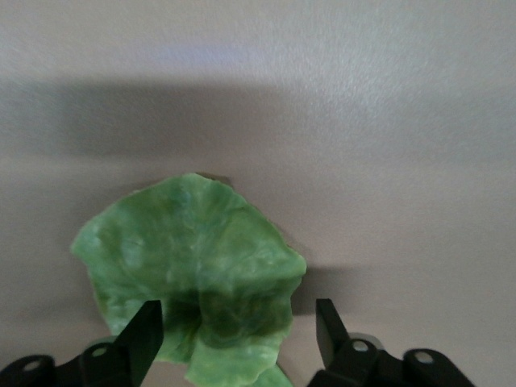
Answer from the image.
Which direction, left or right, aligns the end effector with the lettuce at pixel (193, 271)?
left

